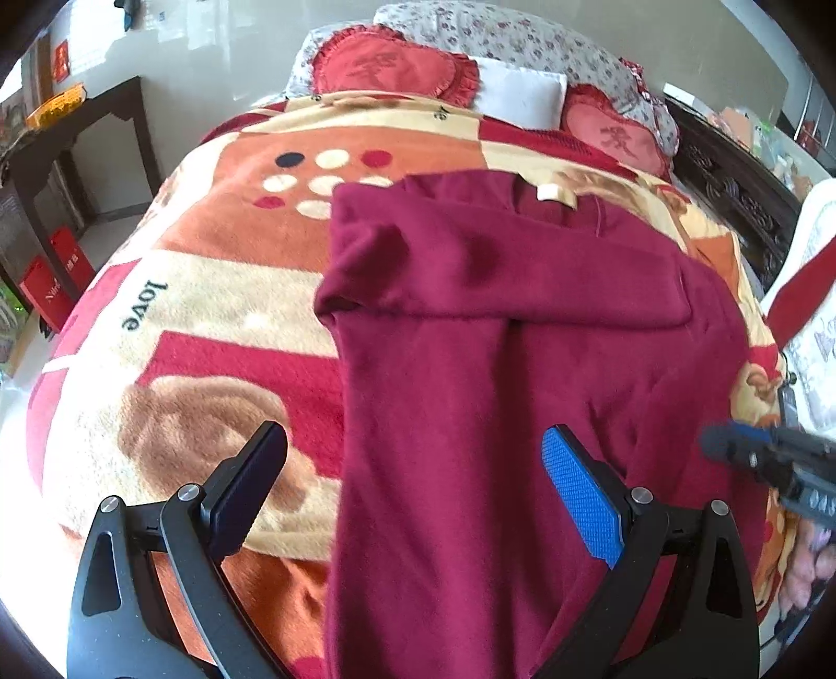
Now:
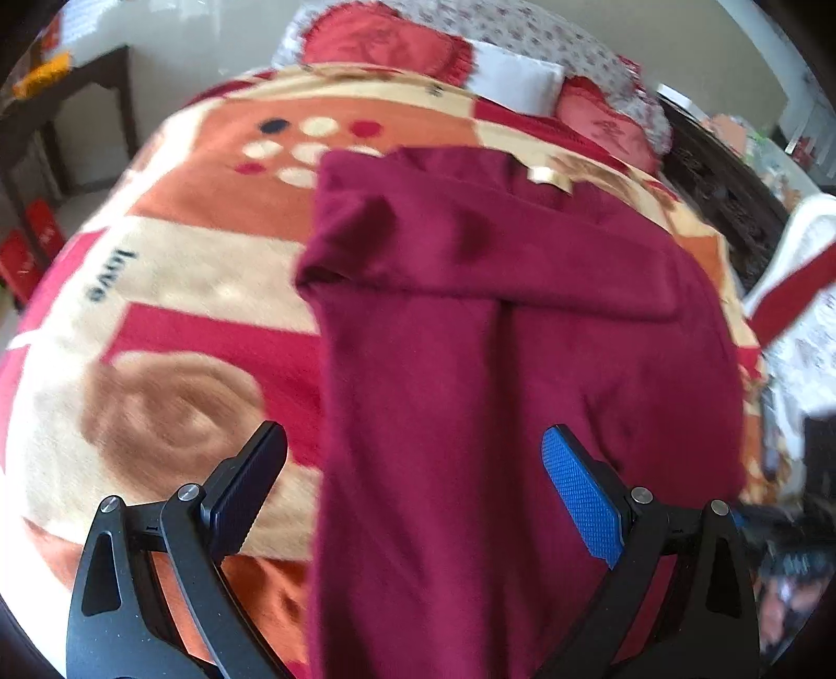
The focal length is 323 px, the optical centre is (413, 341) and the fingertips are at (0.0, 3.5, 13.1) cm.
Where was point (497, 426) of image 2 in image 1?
[504, 436]
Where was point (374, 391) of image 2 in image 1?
[390, 408]
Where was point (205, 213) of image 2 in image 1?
[228, 246]
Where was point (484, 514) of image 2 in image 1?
[492, 518]
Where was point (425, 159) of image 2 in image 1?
[433, 185]
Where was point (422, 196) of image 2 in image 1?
[432, 222]
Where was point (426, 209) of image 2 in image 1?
[436, 235]
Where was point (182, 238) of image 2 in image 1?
[208, 271]
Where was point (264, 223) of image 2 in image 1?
[284, 254]
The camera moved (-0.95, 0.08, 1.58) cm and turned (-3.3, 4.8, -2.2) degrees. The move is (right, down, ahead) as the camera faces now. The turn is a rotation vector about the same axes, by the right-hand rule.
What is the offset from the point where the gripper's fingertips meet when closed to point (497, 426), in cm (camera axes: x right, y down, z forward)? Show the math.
Match in image 1: (504, 436)
Lens distortion: too large to triangulate
Depth ≈ 16.6 cm
Right of the camera ≈ 4.5 cm
Down from the camera ≈ 4.6 cm
Offset = (right, down, depth) - fingertips = (4.5, 4.6, 16.6) - (0.0, 3.5, 13.1) = (4.5, 1.1, 3.5) cm
Would the fingertips close on that exact spot? no
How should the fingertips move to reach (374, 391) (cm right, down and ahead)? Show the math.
Match in image 1: (390, 408)
Lens distortion: small
Without the rotation = (390, 408) rotated by (3.3, -4.8, 2.2) degrees = (361, 388)
Parallax in x = 361 - 374 = -13 px
Pixels from centre = 361 - 413 = -52 px
Depth = (focal length · move right - pixels from centre · move ahead) / parallax = (323 · (-0.95) - (-52) · 1.58) / (-13) = (-306.85 - (-82.16)) / (-13) = -224.69 / (-13) = 17.3 cm
Right of the camera = (x - centre x) · depth / focal length = (374 - 413) · 17.3 / 323 = -2.1 cm
Down from the camera = (y - centre y) · depth / focal length = (391 - 341) · 17.3 / 323 = 2.7 cm
Offset = (right, down, depth) - fingertips = (-2.1, 2.7, 17.3) - (0.0, 3.5, 13.1) = (-2.1, -0.8, 4.2) cm
Would the fingertips close on that exact spot? no
